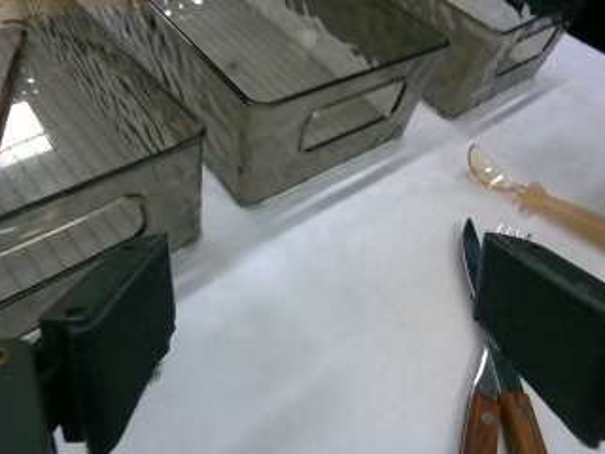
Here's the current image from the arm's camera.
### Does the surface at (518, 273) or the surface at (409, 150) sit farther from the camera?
surface at (409, 150)

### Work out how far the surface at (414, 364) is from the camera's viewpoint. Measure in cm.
20.6

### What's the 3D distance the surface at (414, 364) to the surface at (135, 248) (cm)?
16.4

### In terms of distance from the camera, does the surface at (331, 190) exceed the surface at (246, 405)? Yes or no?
yes

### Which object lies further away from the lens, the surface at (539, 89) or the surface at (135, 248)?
surface at (539, 89)

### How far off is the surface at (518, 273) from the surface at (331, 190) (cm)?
18.8

